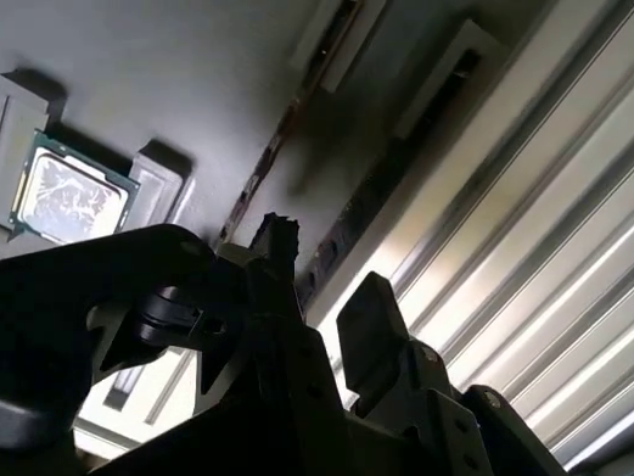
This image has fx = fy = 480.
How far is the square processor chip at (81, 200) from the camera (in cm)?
16.0
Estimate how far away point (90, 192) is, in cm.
16.5
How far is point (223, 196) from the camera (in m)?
0.176
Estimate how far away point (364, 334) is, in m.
0.135
